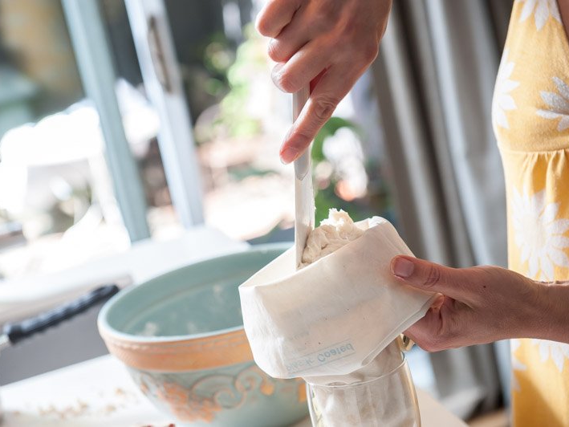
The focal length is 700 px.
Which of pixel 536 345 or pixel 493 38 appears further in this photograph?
pixel 493 38

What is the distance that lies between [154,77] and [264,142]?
784 millimetres

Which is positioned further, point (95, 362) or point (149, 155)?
point (149, 155)

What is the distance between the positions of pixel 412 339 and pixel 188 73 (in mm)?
2417

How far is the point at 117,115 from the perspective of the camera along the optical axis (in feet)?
7.83

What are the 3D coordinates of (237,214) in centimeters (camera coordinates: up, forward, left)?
(-1, 316, 21)

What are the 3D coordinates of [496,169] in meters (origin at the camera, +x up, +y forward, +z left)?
(0.13, 2.01, -0.61)

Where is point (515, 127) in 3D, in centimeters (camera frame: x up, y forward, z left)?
(10, 84, -28)

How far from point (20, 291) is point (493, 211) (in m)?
1.29

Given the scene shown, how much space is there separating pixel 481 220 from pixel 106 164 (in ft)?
4.33

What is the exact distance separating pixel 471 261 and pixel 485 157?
35cm

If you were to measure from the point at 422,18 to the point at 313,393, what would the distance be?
63.4 inches

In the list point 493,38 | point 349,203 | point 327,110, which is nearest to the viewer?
point 327,110

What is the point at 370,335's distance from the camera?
55 centimetres

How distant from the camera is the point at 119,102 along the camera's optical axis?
96.0 inches

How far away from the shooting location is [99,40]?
234 centimetres

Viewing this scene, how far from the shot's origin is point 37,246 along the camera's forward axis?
2628 millimetres

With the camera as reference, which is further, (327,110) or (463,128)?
(463,128)

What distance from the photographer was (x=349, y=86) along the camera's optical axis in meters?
0.67

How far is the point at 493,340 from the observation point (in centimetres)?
67

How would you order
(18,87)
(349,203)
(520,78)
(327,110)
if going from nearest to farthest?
1. (327,110)
2. (520,78)
3. (18,87)
4. (349,203)

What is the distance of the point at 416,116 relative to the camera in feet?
6.80

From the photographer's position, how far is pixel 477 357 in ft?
7.35
